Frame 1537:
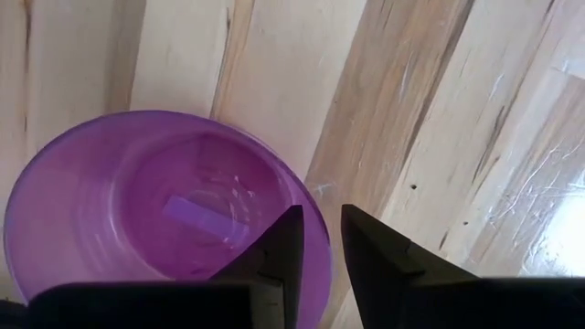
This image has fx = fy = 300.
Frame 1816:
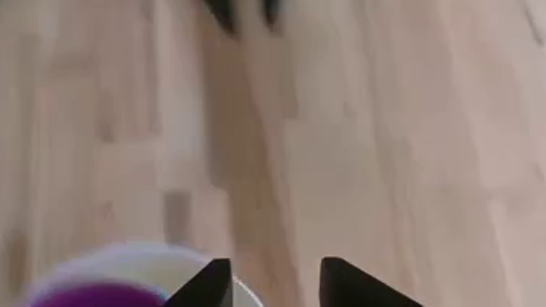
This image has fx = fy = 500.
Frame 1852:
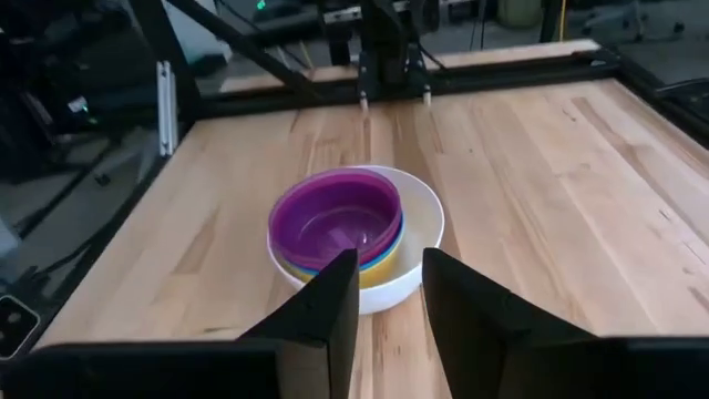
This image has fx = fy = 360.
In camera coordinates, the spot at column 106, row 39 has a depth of 74.4cm.
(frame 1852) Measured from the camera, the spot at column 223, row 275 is 36.9cm away.
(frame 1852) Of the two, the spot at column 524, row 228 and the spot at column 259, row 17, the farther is the spot at column 259, row 17.
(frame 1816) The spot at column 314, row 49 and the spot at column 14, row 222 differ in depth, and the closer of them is the spot at column 14, row 222.
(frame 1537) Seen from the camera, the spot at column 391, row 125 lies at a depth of 14.2cm.
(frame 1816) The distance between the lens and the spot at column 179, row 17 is 38.8cm.
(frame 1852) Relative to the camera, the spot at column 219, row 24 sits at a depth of 56.1cm.
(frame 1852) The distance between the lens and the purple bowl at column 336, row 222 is 36.2cm.
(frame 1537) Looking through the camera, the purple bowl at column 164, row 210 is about 15.0cm away.
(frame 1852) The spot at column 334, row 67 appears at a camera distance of 76.9cm.
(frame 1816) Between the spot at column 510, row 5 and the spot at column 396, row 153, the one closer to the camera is the spot at column 396, row 153.
